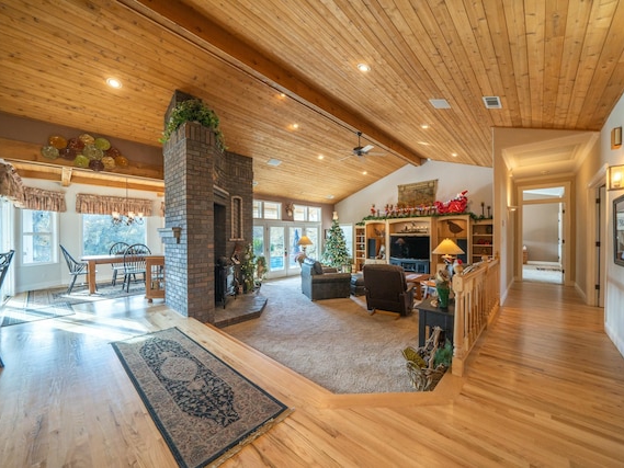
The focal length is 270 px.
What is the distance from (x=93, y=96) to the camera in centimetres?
397

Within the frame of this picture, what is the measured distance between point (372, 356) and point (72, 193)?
7.95m

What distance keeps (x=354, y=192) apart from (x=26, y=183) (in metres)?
9.06

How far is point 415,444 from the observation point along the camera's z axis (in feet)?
5.16

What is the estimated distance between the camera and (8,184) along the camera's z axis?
426cm

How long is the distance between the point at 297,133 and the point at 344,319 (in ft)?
12.7

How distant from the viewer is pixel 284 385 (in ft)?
7.21

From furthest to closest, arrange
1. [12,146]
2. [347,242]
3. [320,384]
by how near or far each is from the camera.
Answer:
[347,242]
[12,146]
[320,384]

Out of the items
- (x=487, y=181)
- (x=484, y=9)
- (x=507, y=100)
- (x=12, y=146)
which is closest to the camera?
(x=484, y=9)

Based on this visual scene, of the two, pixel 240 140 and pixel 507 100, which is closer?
pixel 507 100

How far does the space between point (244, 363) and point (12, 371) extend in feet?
6.39

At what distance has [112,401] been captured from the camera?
1940 mm

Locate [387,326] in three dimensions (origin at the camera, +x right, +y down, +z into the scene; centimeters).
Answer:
(124, 150, 442)

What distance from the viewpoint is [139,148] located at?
5245mm

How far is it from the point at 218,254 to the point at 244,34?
390 centimetres

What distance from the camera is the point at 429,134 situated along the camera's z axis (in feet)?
17.9

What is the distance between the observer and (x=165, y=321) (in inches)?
145

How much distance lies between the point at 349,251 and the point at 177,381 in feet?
27.8

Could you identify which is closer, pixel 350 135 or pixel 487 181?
pixel 350 135

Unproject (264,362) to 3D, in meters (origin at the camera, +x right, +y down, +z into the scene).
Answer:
(-0.45, 1.22, 2.58)

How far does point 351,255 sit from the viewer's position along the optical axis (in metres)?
10.2

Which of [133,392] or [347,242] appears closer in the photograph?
[133,392]

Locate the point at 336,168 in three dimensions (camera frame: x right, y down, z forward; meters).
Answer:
(0.70, -1.92, 7.88)
